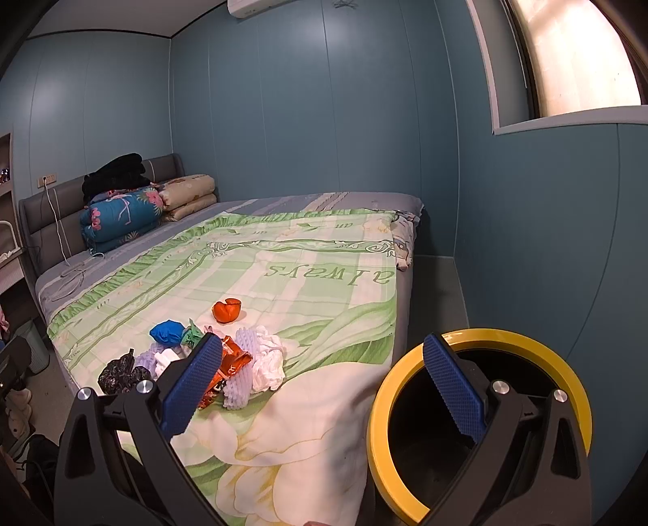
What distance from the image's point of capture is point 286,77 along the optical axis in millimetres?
1533

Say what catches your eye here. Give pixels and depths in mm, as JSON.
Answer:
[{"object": "yellow-rimmed bin", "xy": [379, 409], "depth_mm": 212}]

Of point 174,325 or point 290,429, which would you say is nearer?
point 290,429

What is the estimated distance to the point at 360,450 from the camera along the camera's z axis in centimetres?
23.6

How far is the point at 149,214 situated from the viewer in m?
1.431

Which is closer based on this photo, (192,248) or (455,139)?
(192,248)

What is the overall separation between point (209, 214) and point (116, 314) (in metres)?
1.340

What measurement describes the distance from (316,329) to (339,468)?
0.259 metres

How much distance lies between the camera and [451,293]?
4.218ft

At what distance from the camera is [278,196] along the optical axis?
201.0cm

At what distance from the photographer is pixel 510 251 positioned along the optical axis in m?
0.603

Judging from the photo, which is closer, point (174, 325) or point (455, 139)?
point (174, 325)

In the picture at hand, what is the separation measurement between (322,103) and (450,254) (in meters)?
1.468

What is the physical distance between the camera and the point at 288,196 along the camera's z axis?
1930 millimetres

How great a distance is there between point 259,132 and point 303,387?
2019mm

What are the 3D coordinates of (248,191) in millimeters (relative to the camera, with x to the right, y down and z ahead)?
(-671, -635, 2091)

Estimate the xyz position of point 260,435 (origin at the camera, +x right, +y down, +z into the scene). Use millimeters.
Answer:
(-78, 211, 245)

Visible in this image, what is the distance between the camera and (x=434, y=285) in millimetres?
1398
